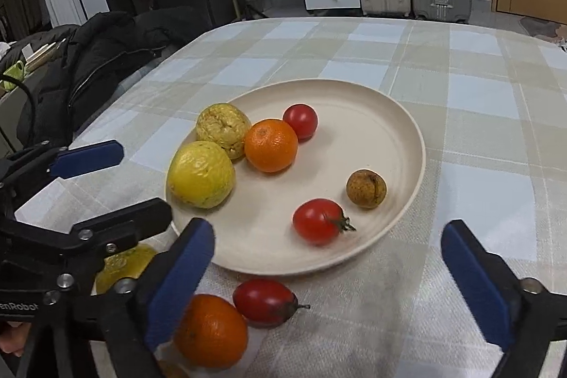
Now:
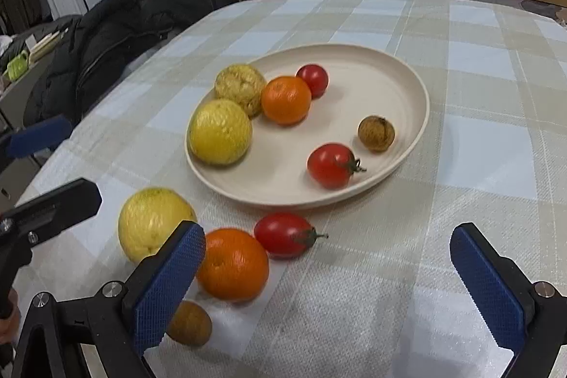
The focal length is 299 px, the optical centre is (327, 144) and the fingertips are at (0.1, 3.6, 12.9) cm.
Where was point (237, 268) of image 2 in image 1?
[215, 336]
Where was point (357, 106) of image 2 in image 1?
[348, 153]
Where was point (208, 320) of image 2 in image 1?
out of view
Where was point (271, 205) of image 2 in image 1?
[250, 274]
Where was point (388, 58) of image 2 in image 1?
[382, 98]
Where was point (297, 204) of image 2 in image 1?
[277, 274]
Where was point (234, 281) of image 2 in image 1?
[212, 348]
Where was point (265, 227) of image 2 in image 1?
[244, 294]
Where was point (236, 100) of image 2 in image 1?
[218, 143]
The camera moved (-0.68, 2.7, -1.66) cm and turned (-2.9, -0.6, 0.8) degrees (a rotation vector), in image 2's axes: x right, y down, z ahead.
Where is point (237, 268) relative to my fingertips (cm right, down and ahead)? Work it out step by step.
Same point in image 1: (215, 336)
Lens distortion: too large to triangulate
Estimated depth ≈ 12.9 cm
Right of the camera ≈ -4.3 cm
Down from the camera ≈ 5.9 cm
Offset = (right, down, depth) - fingertips = (-4.3, 5.9, 12.9) - (0.1, 3.6, 12.9) = (-4.4, 2.3, 0.0) cm
Between the fingers? no
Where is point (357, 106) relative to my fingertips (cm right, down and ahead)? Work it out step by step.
Same point in image 1: (348, 153)
Lens distortion: small
Without the rotation = (348, 153) rotated by (2.9, 0.6, -0.8) degrees = (351, 138)
Disparity in y = 138 - 106 = 32 px
Pixels from centre = 138 - 144 = -6 px
Depth = (focal length * move down - pixels from centre * move ahead) / disparity = (299 * 2.7 - (-6) * (-1.66)) / 32 = (807.3 - 9.96) / 32 = 797.34 / 32 = 24.9 cm
Right of the camera = (x - centre x) * depth / focal length = (357 - 327) * 24.9 / 299 = 2.5 cm
Down from the camera = (y - centre y) * depth / focal length = (106 - 144) * 24.9 / 299 = -3.2 cm
Offset = (right, down, depth) - fingertips = (2.5, -3.2, 24.9) - (0.1, 3.6, 12.9) = (2.4, -6.8, 12.0) cm
Between the fingers? no
